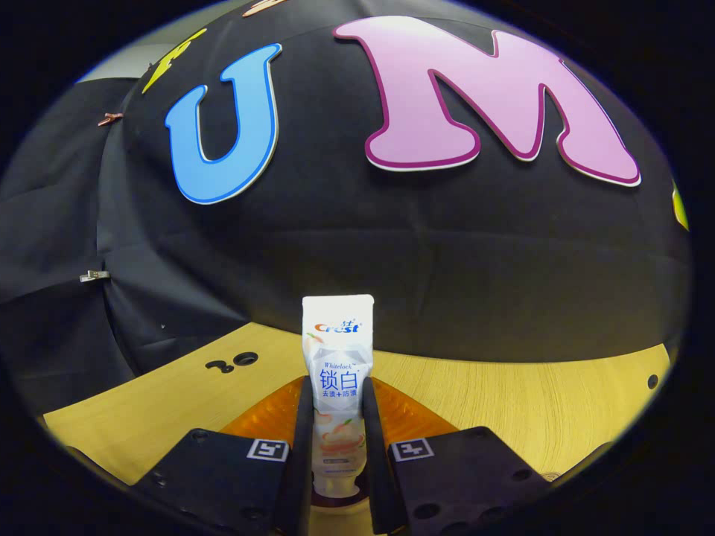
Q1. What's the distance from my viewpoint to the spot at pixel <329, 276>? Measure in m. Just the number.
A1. 0.36

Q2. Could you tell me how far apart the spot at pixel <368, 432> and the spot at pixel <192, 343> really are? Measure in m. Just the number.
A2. 0.72

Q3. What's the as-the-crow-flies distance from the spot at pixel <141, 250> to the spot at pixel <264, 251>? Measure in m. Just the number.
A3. 0.47

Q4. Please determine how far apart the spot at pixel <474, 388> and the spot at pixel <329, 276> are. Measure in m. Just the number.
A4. 0.31

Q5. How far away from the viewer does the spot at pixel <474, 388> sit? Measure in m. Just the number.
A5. 0.30

